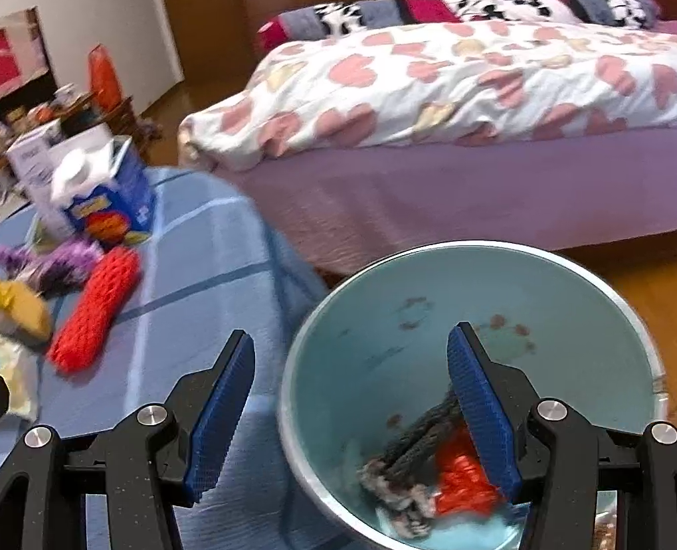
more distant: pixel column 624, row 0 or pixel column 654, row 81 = pixel column 624, row 0
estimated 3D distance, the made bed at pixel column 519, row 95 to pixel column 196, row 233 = 25.4 in
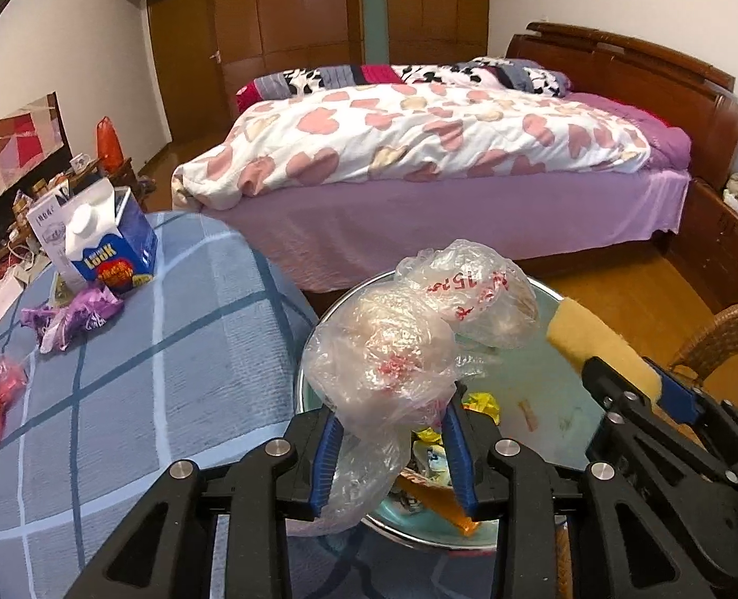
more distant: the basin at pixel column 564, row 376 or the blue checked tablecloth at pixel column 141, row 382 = the basin
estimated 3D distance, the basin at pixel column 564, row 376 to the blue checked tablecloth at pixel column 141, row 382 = 13.1 in
